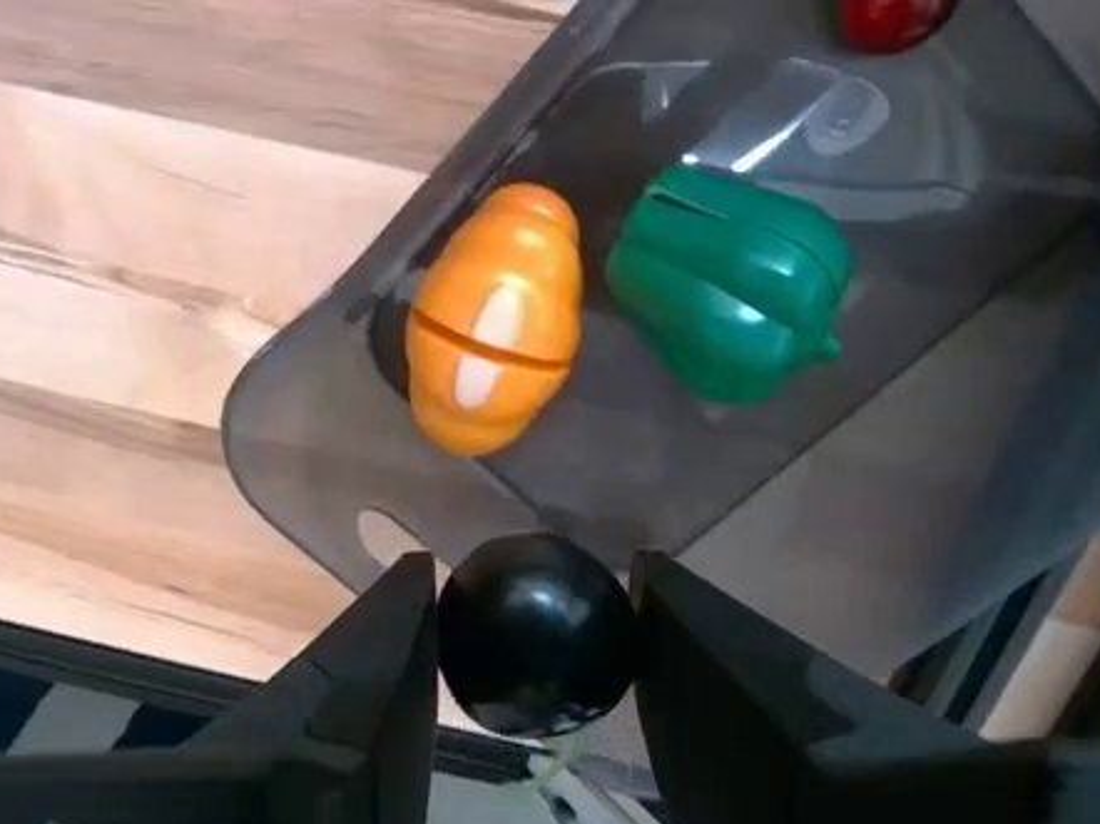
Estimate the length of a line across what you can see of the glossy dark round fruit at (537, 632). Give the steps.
True size ≈ 2.4 cm
Edges: (537, 533), (537, 738)
Size in pixels = 738 - 533 = 205 px
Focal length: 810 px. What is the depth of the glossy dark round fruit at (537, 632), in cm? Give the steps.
Depth = focal length × true size / size in pixels = 810 × 2.4 / 205 = 9.5 cm
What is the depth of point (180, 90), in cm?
21.6
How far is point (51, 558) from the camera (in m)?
0.28
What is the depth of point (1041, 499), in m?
0.23
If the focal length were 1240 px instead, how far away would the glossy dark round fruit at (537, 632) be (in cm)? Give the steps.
Depth = focal length × true size / size in pixels = 1240 × 2.4 / 205 = 14.5 cm
